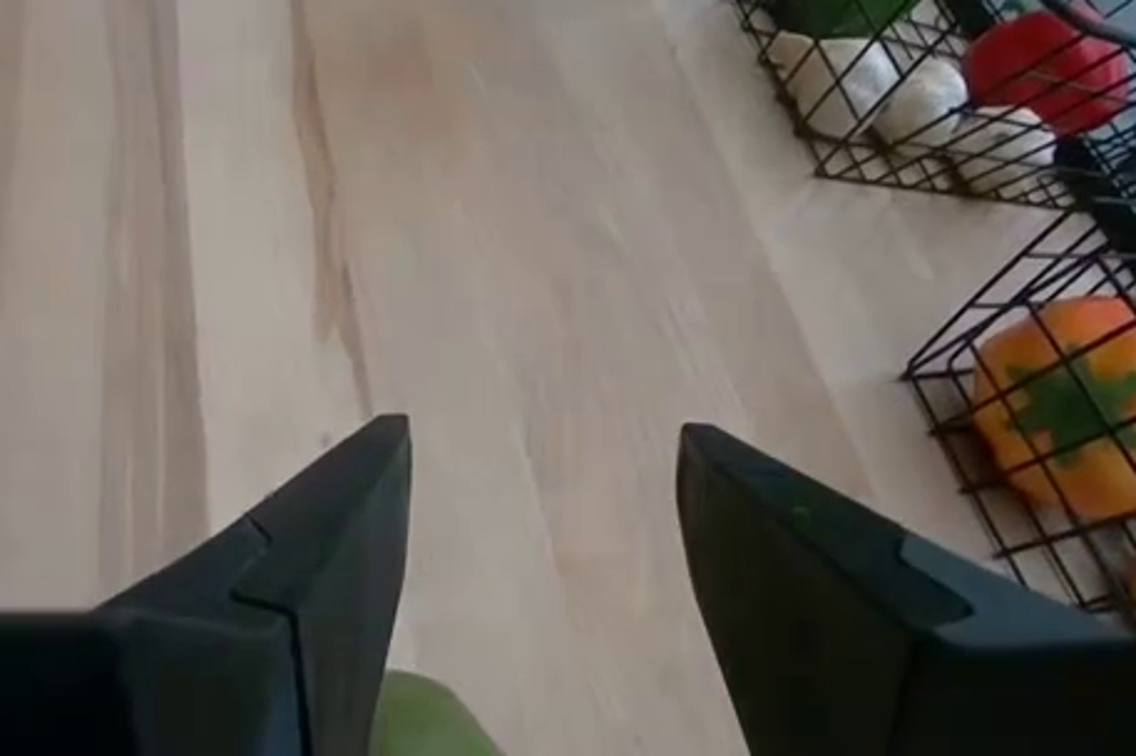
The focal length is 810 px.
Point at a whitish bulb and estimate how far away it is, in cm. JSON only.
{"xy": [851, 60], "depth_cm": 38.6}
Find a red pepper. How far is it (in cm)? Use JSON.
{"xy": [1045, 68], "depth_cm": 45.3}
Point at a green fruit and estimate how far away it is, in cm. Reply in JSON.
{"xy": [413, 719], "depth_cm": 15.9}
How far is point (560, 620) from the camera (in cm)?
22.2
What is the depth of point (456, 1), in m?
0.349
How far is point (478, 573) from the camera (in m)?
0.220
